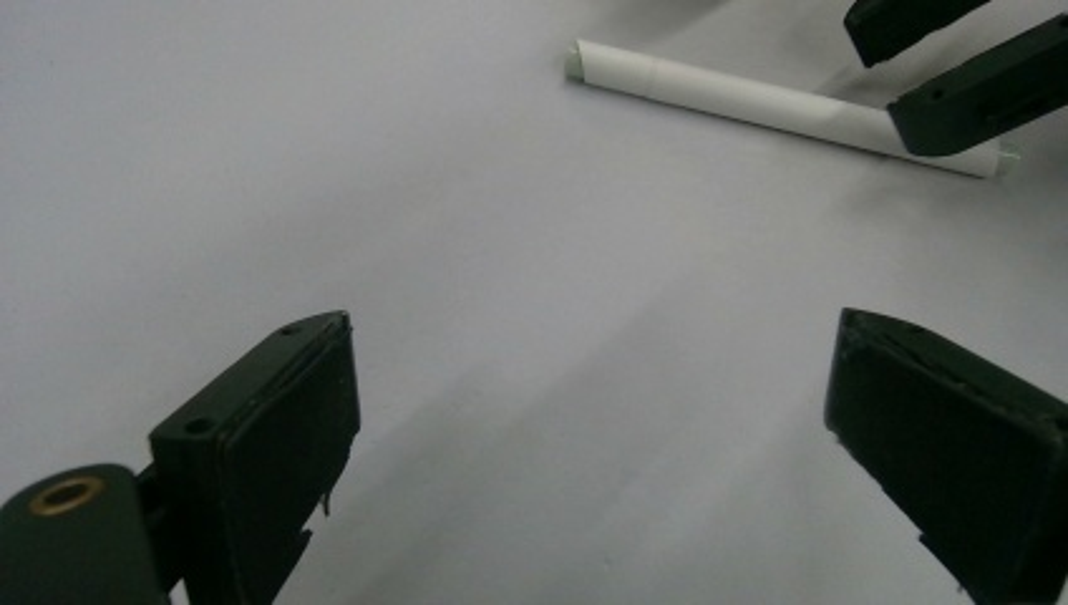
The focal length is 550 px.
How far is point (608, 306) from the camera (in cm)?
14.6
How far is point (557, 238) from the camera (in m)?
0.155
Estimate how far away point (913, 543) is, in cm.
12.2
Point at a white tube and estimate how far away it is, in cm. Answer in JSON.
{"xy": [769, 107], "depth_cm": 17.8}
